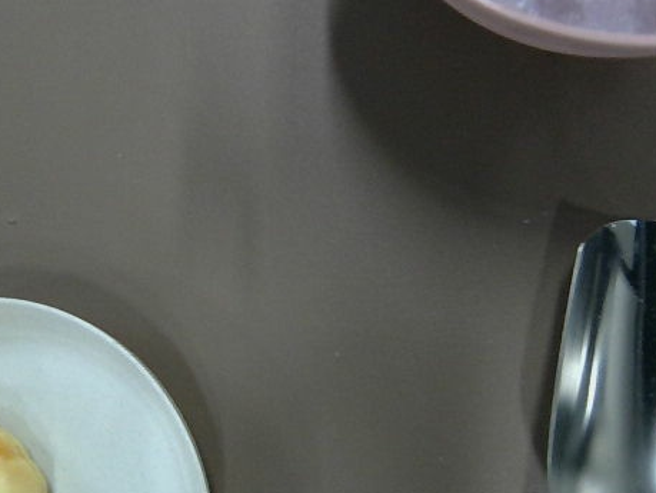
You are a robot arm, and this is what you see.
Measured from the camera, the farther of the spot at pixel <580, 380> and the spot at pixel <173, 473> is the spot at pixel <173, 473>.
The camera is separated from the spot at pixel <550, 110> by 28.2 cm.
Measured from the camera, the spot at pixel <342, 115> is 29.4 cm away.
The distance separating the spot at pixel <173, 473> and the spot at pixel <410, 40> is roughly 21.8 cm.
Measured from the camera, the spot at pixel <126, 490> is 29.9 cm away.
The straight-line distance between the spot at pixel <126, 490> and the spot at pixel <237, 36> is 21.3 cm.
